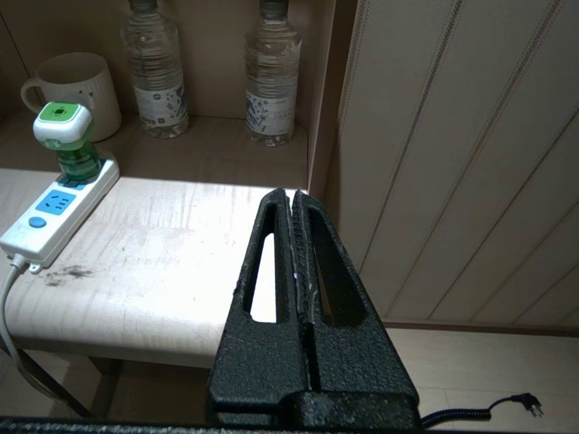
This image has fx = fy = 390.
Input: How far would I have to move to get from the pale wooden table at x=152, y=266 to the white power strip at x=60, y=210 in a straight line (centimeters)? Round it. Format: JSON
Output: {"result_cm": 13}
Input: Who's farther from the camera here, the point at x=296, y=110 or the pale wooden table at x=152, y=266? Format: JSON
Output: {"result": "point at x=296, y=110"}
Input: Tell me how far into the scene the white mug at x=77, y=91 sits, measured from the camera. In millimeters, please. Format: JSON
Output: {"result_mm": 451}
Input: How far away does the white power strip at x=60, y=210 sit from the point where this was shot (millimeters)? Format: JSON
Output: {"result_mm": 420}
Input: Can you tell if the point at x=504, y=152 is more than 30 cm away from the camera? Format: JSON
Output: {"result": true}
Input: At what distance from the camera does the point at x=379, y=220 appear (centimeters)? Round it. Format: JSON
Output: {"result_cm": 77}
